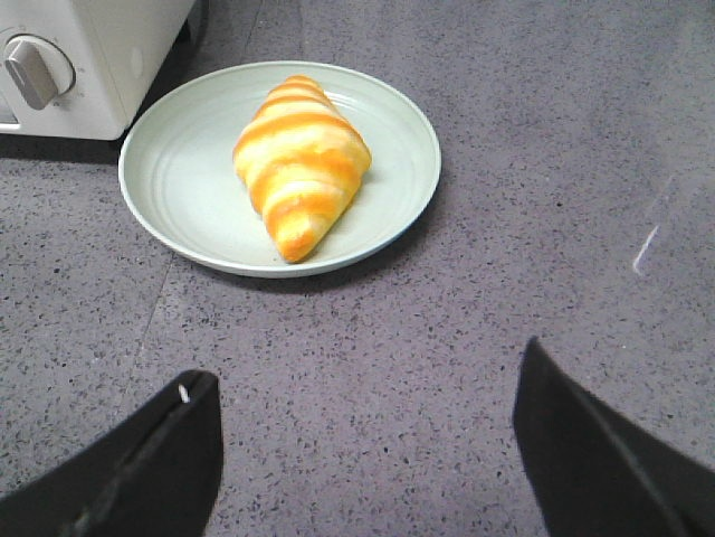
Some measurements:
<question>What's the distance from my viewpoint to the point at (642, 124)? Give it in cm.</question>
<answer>41 centimetres</answer>
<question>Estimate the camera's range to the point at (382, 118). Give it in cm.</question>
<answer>39 centimetres</answer>
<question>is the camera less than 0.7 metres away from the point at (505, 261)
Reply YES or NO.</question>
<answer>YES</answer>
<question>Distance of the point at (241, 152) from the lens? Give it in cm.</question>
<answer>33 centimetres</answer>
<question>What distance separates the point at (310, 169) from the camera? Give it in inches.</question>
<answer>12 inches</answer>
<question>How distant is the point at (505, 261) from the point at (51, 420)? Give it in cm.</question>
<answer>25 centimetres</answer>
